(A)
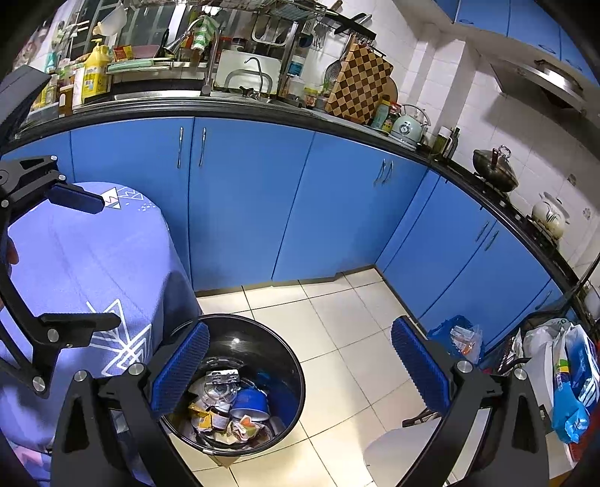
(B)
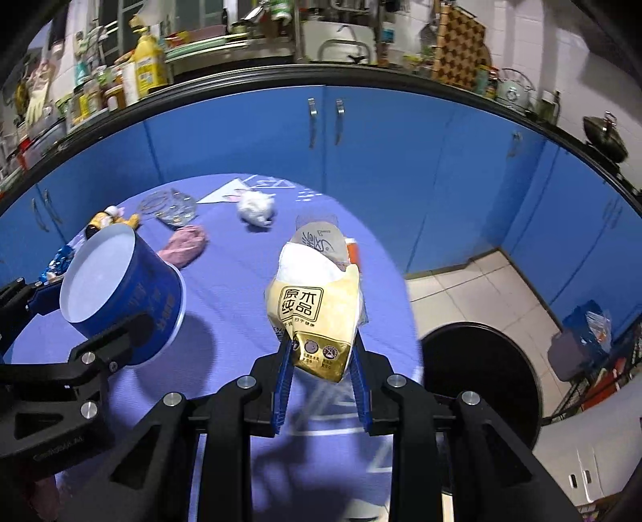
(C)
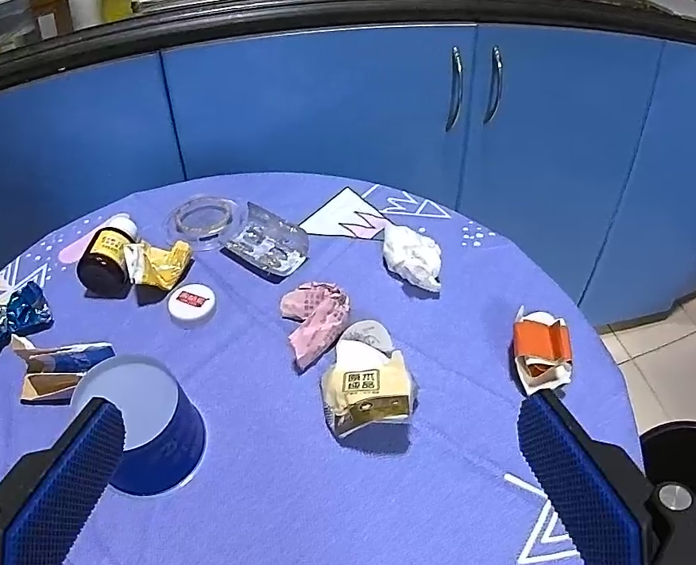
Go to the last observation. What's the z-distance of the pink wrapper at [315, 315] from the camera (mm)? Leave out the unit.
345
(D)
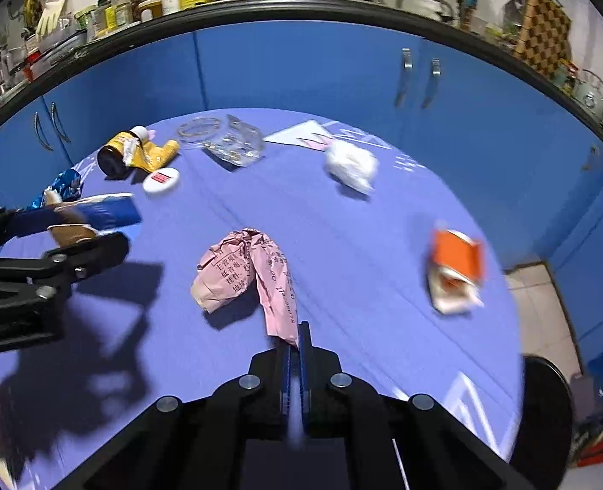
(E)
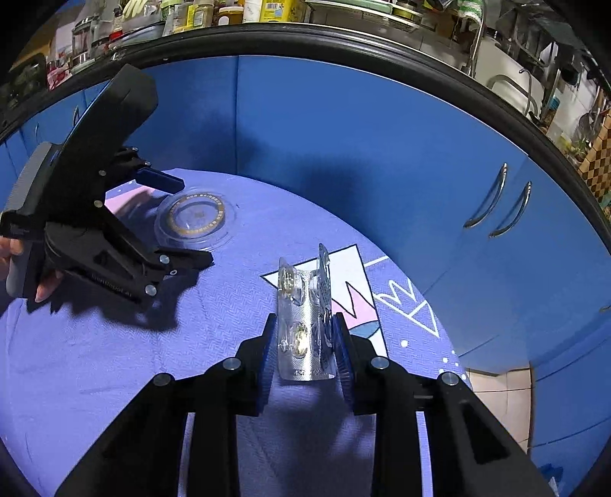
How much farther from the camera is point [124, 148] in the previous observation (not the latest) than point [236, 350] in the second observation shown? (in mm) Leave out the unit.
38
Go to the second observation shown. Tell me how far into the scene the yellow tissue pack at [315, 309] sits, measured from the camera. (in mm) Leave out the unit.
114
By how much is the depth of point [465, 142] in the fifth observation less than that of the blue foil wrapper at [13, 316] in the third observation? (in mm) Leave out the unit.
142
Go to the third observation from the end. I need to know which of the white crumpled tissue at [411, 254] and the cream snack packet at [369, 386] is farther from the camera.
white crumpled tissue
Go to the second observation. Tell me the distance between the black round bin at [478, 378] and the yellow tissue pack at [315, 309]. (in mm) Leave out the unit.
362
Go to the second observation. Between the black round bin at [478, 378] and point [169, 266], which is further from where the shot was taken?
black round bin at [478, 378]
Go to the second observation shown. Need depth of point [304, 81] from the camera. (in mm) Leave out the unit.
385
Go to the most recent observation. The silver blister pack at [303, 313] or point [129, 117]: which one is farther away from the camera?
silver blister pack at [303, 313]
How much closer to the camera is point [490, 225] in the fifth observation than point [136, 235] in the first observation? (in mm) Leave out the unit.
53
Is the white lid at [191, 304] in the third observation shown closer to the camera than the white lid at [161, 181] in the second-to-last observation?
no
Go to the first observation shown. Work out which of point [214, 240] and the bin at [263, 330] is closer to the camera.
bin at [263, 330]
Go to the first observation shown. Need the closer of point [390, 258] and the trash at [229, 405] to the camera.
trash at [229, 405]
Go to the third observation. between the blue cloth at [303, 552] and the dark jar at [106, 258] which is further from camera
dark jar
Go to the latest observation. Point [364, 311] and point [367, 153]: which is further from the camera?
point [367, 153]
